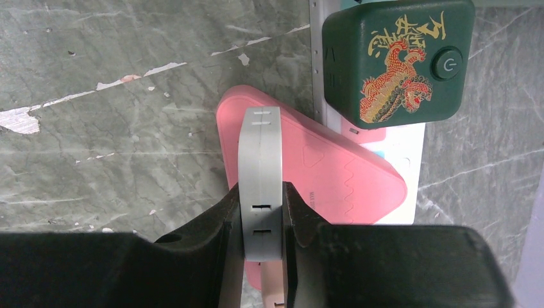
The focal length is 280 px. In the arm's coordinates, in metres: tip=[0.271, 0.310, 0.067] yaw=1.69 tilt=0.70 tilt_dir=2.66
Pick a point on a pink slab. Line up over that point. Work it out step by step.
Pink slab: at (350, 185)
Spot straight below the gripper: (233, 155)
Offset right in the picture ≈ 0.061 m
Offset up in the picture ≈ -0.012 m
Picture right, in the arm's axes = (cos(yaw), sin(yaw)) = (cos(1.69), sin(1.69)) = (-0.119, 0.993)
Picture up, in the arm's axes = (-sin(yaw), cos(yaw)) = (-0.993, -0.119)
Move = offset right * picture right + offset up * picture up = 0.061 * (-0.119, 0.993) + (-0.012) * (-0.993, -0.119) = (0.005, 0.062) m
New position = tip + move = (0.271, 0.310) + (0.005, 0.062) = (0.276, 0.372) m
Length of the move = sqrt(0.005^2 + 0.062^2) = 0.062 m
Lined up already (within 0.02 m)? 0.062 >= 0.02, so no
